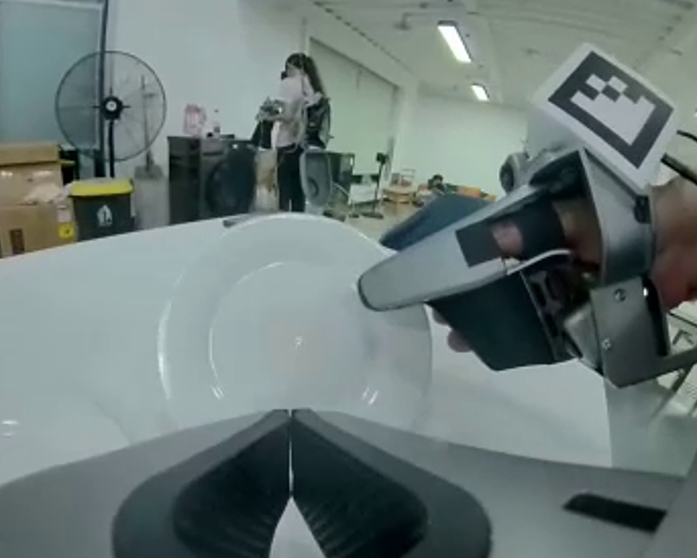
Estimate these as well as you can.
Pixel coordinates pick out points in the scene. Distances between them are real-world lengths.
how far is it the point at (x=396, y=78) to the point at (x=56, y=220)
5.37 meters
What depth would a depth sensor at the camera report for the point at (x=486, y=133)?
5.10 meters
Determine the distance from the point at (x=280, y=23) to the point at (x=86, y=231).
3.03 meters
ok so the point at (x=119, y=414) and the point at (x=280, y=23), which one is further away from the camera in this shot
The point at (x=280, y=23)
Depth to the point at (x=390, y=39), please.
3.84 meters
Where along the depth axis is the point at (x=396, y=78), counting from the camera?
4.78 meters
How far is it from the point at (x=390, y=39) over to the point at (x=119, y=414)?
5.20 meters
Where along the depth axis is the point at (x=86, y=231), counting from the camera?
1.44 meters
